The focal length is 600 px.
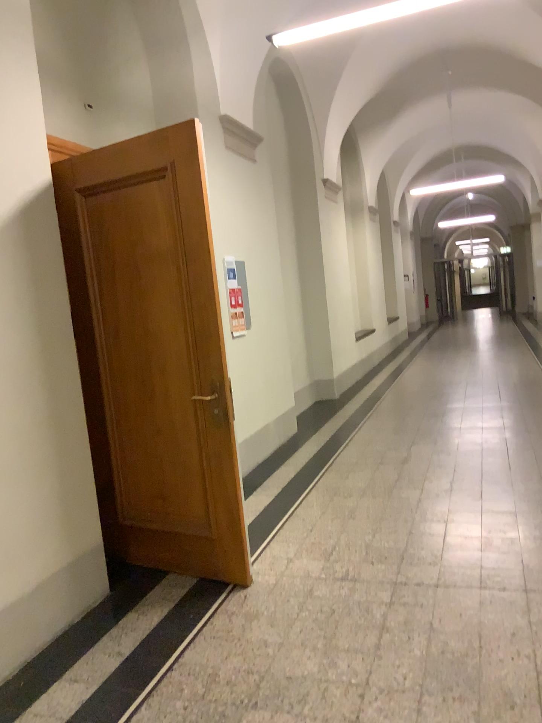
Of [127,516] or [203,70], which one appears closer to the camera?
[127,516]

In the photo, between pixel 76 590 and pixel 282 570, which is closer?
pixel 76 590

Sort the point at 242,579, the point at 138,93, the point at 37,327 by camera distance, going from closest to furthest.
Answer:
the point at 37,327, the point at 242,579, the point at 138,93

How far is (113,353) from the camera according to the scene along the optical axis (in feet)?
11.3

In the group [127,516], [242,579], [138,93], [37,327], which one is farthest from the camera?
[138,93]

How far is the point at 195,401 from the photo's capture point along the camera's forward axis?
3129 mm

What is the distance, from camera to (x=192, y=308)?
304cm

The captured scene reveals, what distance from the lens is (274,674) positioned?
233 cm

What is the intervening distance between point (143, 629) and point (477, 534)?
6.17ft

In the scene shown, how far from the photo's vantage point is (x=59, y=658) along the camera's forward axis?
259 centimetres

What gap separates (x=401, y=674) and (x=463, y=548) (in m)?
1.14

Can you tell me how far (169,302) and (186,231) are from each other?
0.39 meters

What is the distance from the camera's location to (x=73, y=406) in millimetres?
3031

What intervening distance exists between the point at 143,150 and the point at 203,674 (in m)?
2.46

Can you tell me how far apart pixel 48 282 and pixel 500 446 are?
3778 mm

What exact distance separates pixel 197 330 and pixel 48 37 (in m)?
2.09

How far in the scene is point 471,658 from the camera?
7.58ft

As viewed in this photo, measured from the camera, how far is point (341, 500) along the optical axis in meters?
4.14

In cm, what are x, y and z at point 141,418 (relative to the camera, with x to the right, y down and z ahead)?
(-72, 36, 338)

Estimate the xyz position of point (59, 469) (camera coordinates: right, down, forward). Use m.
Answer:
(-1.02, 0.56, 2.89)

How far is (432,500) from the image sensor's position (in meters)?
3.97

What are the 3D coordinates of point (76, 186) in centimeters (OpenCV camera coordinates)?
(-109, -94, 338)

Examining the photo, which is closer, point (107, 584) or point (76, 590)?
point (76, 590)
